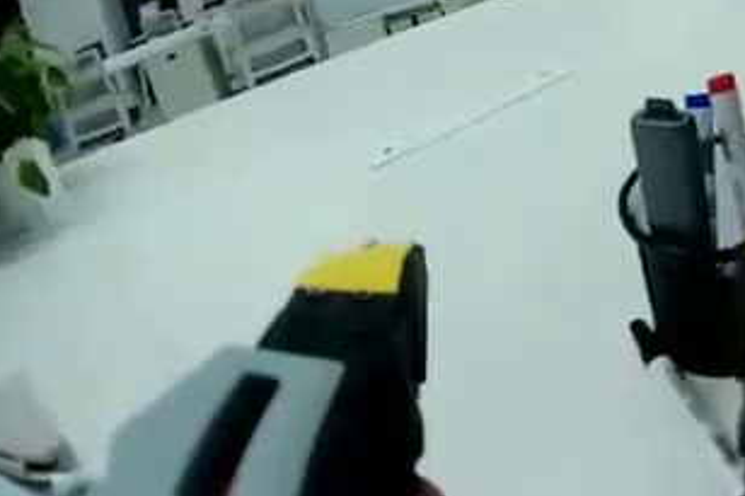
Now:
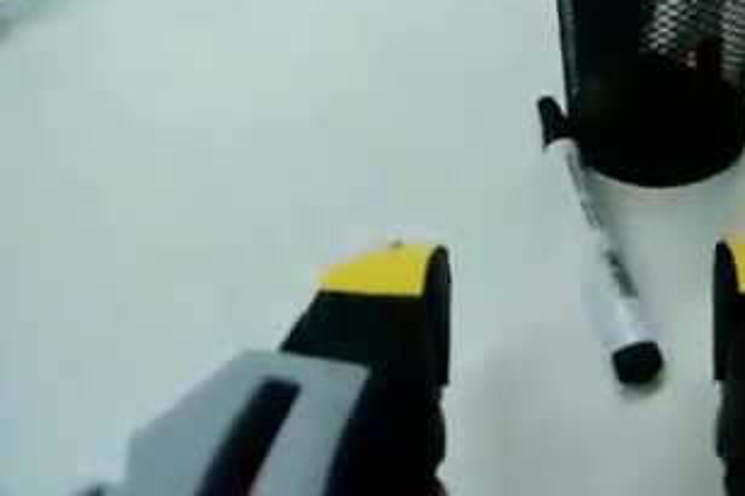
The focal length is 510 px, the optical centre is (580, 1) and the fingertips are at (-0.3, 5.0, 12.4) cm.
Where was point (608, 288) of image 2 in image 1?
[717, 461]
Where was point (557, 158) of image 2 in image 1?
[658, 373]
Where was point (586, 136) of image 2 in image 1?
[674, 344]
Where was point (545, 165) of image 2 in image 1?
[648, 380]
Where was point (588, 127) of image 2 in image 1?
[673, 332]
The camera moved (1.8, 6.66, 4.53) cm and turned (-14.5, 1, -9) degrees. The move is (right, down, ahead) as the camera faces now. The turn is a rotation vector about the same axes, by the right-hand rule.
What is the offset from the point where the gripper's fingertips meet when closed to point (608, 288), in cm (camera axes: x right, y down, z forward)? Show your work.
In image 1: (717, 461)
Lens distortion: too large to triangulate
Depth ≈ 13.5 cm
Right of the camera ≈ 0.8 cm
Down from the camera ≈ 8.6 cm
From the fingertips = (right, down, depth) − fingertips = (0.8, 8.6, 13.5) − (-0.3, 5.0, 12.4) = (1.1, 3.6, 1.1) cm
Would closing now pinch that exact spot? no
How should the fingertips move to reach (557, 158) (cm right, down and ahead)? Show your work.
In image 1: (658, 373)
Lens distortion: too large to triangulate
Depth ≈ 18.6 cm
Right of the camera ≈ -0.9 cm
Down from the camera ≈ 5.9 cm
From the fingertips = (right, down, depth) − fingertips = (-0.9, 5.9, 18.6) − (-0.3, 5.0, 12.4) = (-0.6, 0.9, 6.2) cm
Would closing now pinch that exact spot? no
